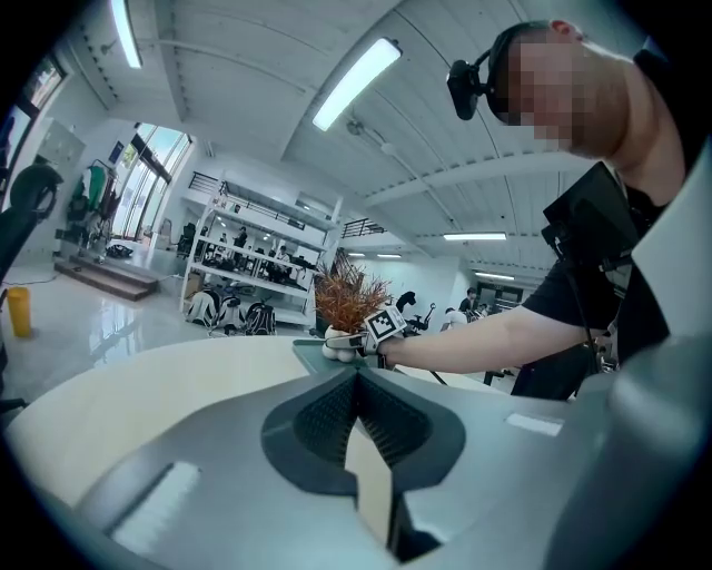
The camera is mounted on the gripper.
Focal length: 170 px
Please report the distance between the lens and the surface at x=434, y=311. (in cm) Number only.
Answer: 441.2
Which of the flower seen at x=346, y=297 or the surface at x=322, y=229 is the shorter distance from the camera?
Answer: flower seen at x=346, y=297
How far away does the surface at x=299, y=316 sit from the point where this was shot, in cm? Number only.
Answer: 290.5
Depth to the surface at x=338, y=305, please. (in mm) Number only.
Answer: 397
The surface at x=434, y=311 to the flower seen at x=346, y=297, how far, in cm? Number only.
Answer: 465.7
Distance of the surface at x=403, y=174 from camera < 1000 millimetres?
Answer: no
